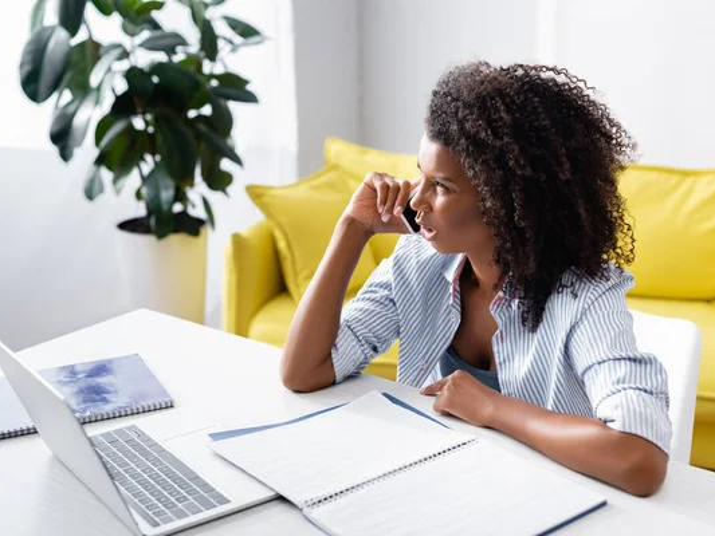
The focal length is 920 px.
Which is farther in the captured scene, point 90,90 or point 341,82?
point 341,82

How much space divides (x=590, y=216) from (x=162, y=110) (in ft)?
5.74

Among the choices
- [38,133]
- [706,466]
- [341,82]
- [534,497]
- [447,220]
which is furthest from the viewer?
[341,82]

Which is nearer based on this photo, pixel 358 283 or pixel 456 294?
pixel 456 294

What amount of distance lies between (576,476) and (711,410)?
1.26 metres

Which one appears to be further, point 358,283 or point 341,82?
point 341,82

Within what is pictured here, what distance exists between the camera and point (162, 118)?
2734mm

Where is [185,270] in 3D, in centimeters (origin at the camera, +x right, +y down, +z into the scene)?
(-55, 1, 295)

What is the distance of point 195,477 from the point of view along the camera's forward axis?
1.07 m

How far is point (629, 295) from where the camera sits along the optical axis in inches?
106

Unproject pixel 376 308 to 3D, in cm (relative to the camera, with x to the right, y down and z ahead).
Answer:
(3, 7, 150)

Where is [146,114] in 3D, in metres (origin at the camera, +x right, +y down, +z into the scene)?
(-0.65, -0.47, 2.82)

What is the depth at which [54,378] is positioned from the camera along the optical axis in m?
1.36

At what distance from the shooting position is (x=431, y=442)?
1142 millimetres

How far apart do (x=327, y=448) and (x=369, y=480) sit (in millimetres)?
97

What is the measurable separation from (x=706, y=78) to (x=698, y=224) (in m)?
0.71

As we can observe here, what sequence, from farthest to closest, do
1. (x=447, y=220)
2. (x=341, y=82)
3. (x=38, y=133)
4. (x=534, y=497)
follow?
(x=341, y=82) → (x=38, y=133) → (x=447, y=220) → (x=534, y=497)

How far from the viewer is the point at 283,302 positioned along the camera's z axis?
8.59 ft

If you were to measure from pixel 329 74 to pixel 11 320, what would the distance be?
5.13 ft

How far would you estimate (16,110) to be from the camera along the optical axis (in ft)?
9.26

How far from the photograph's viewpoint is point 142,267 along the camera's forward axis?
114 inches

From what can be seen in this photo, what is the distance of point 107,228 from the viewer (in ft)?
10.6

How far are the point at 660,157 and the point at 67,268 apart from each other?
2077 mm
